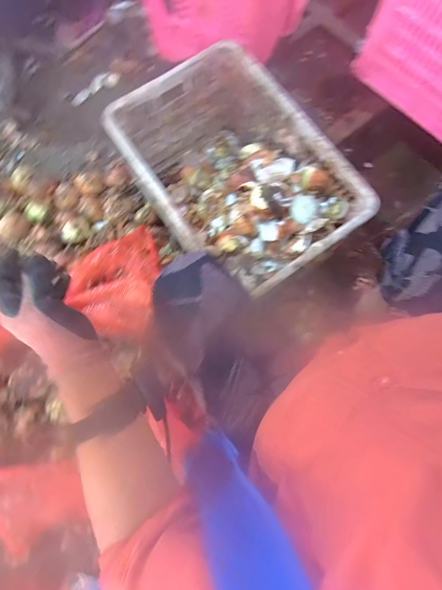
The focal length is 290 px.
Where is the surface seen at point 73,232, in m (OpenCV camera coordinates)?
(-0.392, -0.167, 0.766)

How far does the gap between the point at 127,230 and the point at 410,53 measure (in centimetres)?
82.3

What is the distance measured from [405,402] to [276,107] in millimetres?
636

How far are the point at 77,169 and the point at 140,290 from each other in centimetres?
47.4

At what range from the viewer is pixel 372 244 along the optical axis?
819mm

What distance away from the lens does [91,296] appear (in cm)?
68.6

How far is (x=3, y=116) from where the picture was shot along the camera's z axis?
0.913 m

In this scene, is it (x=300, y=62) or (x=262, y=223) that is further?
(x=300, y=62)

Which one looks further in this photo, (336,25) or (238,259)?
(336,25)

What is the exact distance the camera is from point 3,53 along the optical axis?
859 mm

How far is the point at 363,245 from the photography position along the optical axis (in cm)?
81.9

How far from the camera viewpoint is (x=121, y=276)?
72.2cm

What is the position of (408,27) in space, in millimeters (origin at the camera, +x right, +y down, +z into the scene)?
(431, -616, 664)

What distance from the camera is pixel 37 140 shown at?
2.896ft

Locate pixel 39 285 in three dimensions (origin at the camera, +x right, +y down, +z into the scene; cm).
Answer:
(-18.9, -1.0, 30.1)

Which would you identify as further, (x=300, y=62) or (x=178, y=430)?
(x=300, y=62)

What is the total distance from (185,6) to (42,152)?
1.919 ft

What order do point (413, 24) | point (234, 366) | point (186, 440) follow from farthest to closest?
point (413, 24)
point (234, 366)
point (186, 440)

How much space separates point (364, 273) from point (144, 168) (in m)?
0.596

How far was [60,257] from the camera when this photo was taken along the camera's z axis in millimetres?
766

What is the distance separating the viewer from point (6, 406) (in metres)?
0.615

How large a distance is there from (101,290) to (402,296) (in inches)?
24.33

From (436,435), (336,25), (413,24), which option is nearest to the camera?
(436,435)
